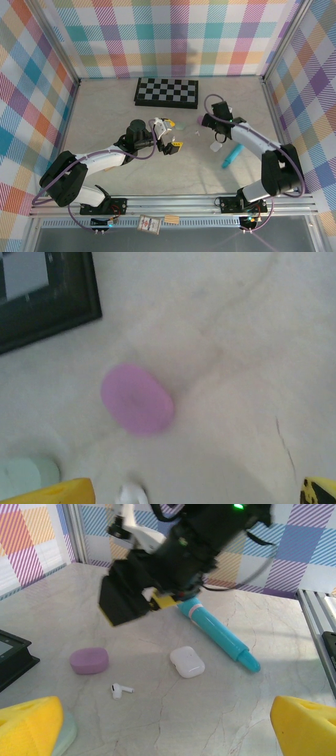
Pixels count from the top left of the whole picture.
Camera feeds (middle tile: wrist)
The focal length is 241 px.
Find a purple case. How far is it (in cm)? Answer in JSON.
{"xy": [136, 399], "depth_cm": 17.5}
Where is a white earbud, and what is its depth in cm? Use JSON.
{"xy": [133, 500], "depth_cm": 18.1}
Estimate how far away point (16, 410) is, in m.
0.230
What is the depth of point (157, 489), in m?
0.187
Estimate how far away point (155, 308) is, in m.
0.207
